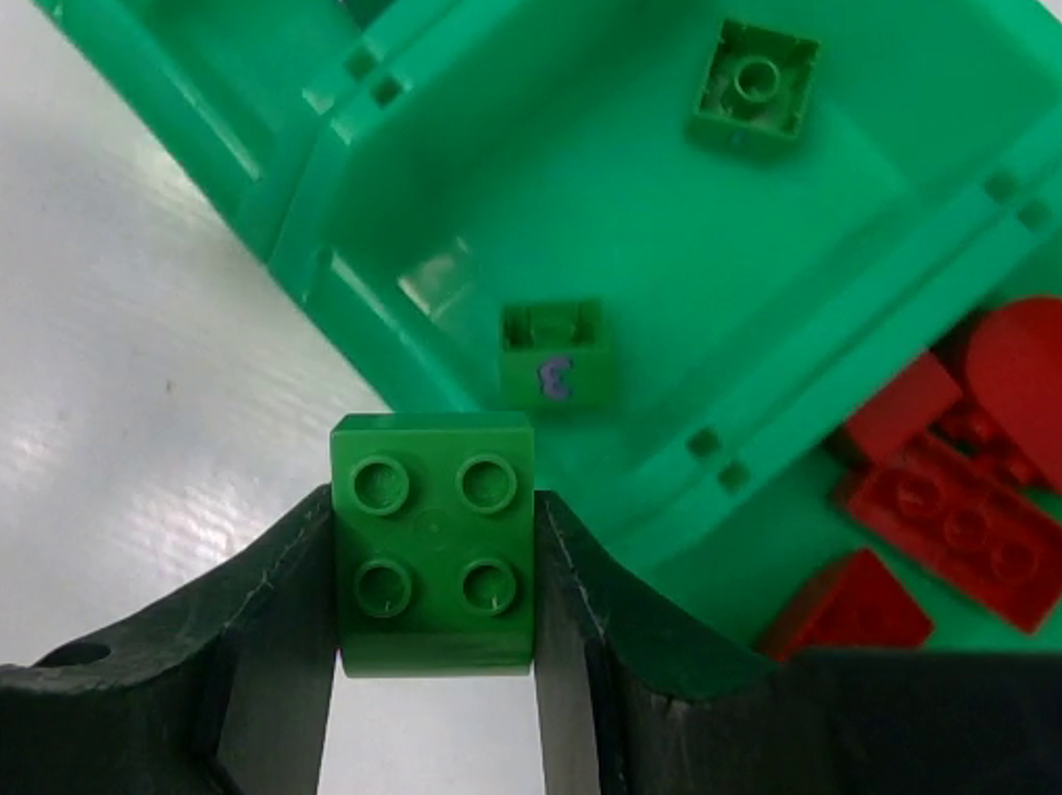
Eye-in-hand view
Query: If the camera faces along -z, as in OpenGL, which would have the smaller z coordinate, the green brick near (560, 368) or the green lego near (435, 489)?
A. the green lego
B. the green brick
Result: B
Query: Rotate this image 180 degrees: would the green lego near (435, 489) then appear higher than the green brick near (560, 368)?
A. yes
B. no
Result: A
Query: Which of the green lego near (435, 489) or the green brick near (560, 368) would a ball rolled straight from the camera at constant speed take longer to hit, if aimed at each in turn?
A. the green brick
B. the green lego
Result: A
